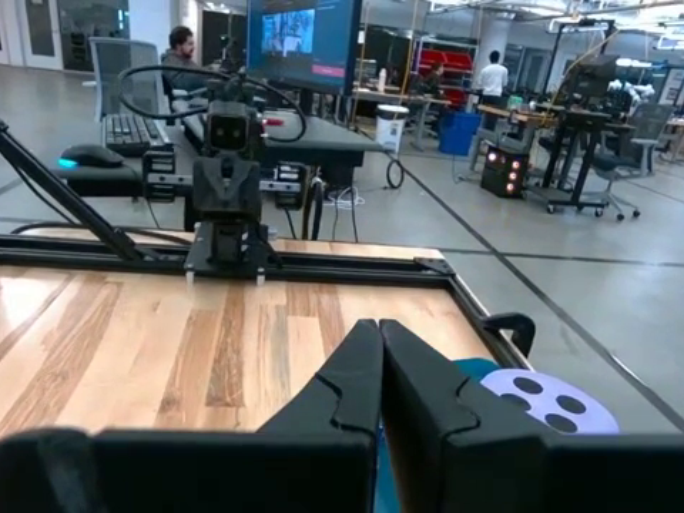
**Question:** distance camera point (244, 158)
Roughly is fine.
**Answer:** 0.6m

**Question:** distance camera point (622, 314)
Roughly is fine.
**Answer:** 2.7m

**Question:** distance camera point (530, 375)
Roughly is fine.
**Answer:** 0.3m

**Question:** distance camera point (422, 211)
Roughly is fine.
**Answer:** 4.1m

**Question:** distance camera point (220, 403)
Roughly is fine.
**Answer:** 0.5m

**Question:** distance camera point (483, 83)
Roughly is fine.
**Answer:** 5.3m

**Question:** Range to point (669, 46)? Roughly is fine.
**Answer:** 5.0m

